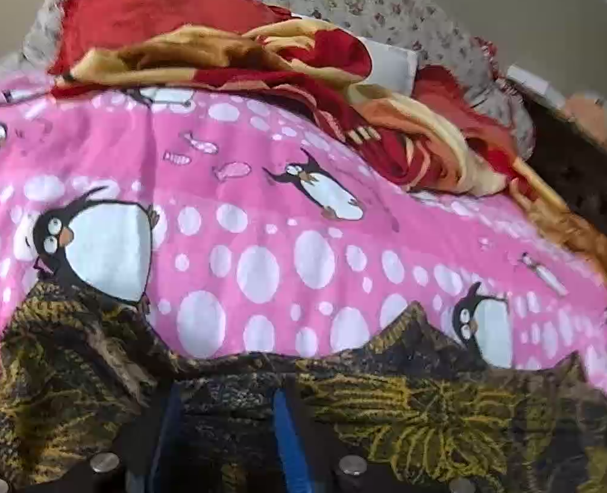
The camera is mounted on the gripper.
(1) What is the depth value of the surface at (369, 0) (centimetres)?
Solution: approx. 71 cm
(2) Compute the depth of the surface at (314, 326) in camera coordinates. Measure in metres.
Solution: approx. 0.14 m
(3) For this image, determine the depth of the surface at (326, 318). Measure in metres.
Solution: approx. 0.15 m
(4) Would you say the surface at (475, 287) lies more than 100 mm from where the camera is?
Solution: yes
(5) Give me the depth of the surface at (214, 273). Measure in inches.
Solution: approx. 5 in
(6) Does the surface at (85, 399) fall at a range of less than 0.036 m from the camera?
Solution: no
